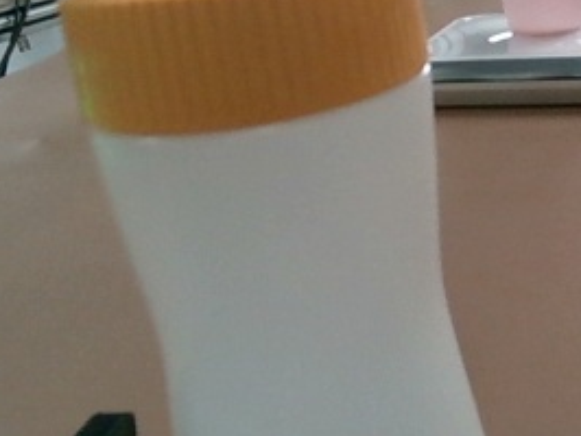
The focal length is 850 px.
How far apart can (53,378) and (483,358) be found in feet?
0.530

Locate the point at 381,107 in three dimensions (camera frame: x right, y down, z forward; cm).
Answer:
(1.3, -1.5, 11.6)

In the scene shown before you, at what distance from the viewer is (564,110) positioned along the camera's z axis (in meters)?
0.524

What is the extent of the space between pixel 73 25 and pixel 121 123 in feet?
0.049

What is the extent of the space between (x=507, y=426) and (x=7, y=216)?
1.157ft

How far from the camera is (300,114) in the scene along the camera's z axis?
0.365ft

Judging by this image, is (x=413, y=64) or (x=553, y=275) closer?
(x=413, y=64)

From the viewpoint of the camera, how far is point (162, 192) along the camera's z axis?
120 millimetres

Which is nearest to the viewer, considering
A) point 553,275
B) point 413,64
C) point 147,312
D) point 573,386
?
point 413,64

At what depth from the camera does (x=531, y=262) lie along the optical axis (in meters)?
0.347

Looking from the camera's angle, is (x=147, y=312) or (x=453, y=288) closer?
(x=453, y=288)

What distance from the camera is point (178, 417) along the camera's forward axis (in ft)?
0.469

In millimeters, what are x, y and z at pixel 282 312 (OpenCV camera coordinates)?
(-1, 13, 123)

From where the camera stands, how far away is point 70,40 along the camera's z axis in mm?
121

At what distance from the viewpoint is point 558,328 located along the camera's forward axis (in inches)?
11.76

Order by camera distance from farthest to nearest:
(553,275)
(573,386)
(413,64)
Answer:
(553,275)
(573,386)
(413,64)

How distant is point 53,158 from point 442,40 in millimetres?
282

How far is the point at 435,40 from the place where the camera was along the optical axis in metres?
0.599

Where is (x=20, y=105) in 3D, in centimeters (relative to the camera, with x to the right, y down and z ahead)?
(-22.8, -9.9, 77.3)

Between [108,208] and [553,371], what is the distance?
0.989 ft

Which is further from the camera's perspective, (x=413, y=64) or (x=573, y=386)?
(x=573, y=386)

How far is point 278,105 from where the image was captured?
11.0 cm

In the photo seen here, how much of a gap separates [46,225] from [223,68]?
16.06 inches
